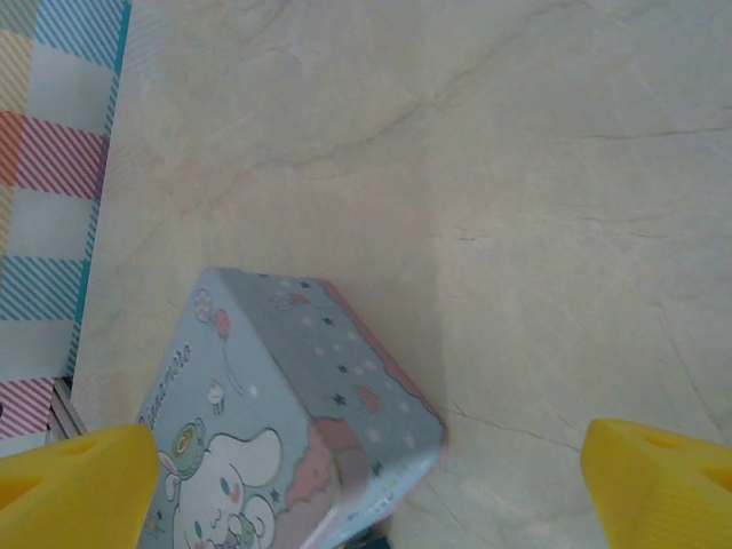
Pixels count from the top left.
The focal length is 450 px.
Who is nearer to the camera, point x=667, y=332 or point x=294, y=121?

Point x=667, y=332.

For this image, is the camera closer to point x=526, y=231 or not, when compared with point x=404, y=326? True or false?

True.

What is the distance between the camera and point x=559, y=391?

0.177 m.

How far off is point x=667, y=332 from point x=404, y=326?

Roughly 0.113 m.

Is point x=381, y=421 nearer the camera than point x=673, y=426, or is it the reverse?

Going with point x=673, y=426.

